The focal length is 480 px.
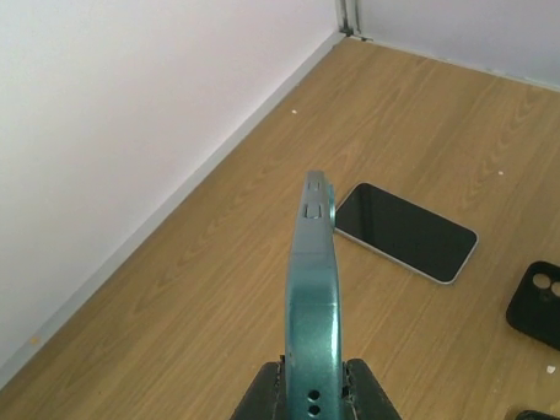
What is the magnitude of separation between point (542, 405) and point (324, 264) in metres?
0.391

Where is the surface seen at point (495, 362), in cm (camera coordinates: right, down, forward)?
(18.8, 13.3, 40.4)

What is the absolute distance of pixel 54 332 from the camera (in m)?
0.522

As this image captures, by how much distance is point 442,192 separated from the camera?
527mm

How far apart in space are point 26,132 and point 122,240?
177 millimetres

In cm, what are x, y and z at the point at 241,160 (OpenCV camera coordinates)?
(-4.9, -6.3, 62.3)

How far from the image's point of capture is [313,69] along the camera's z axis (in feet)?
2.333

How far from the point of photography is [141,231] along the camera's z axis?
0.584 m

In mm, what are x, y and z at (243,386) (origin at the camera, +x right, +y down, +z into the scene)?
(-33, 161, 441)

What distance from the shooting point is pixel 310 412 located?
2.89 inches

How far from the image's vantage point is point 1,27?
39.8cm

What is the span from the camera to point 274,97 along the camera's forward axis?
69.1 cm

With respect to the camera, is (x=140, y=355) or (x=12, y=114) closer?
(x=12, y=114)

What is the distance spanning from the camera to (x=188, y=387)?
451mm

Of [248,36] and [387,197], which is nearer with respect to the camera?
[387,197]

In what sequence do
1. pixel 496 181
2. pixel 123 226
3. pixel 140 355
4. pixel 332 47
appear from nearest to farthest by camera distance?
pixel 140 355 → pixel 496 181 → pixel 123 226 → pixel 332 47

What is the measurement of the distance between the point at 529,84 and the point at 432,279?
0.324 meters

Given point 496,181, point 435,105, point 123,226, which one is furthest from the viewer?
point 435,105

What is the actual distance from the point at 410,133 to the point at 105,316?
0.412m

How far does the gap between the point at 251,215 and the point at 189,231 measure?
74 mm

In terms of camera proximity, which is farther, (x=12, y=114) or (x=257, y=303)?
(x=257, y=303)

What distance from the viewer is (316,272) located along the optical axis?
3.05 inches

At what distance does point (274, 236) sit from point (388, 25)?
0.420 m
